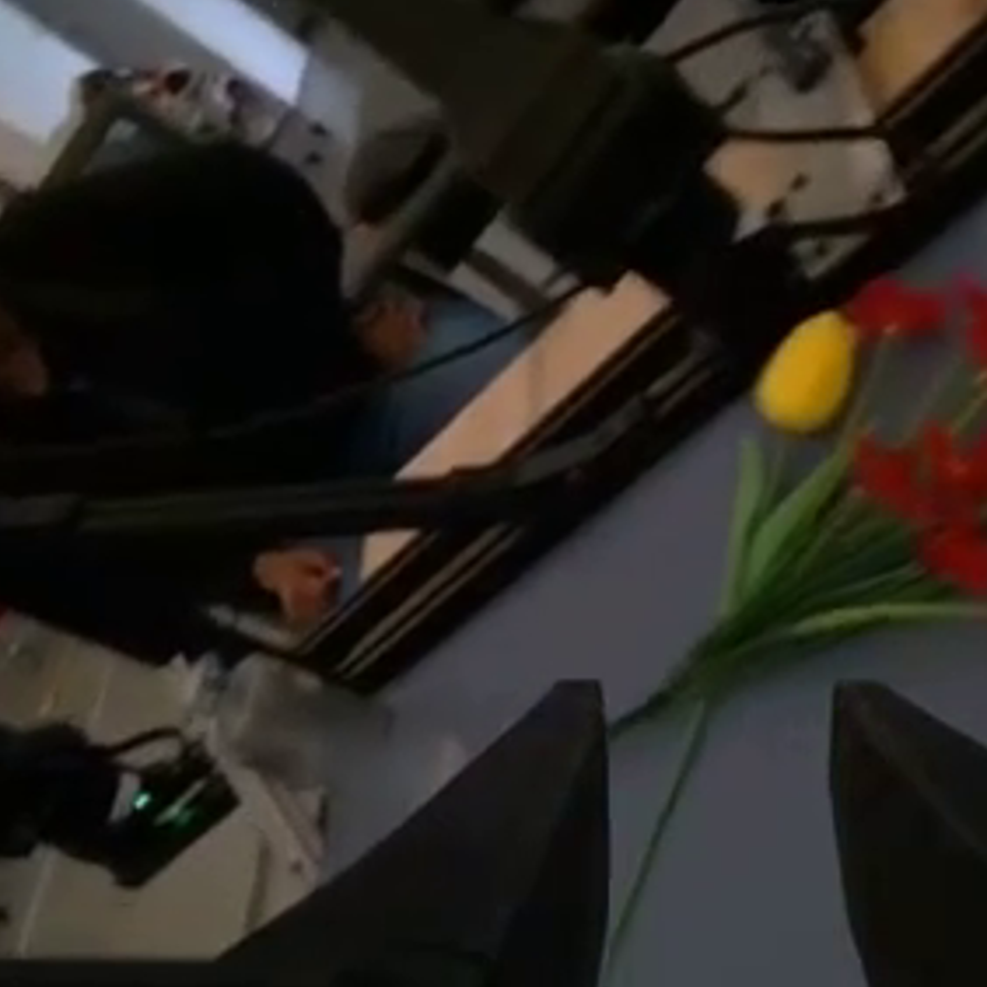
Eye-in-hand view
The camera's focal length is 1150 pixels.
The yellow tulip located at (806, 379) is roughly 34 mm across.
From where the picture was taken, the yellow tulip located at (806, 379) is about 442 mm away.
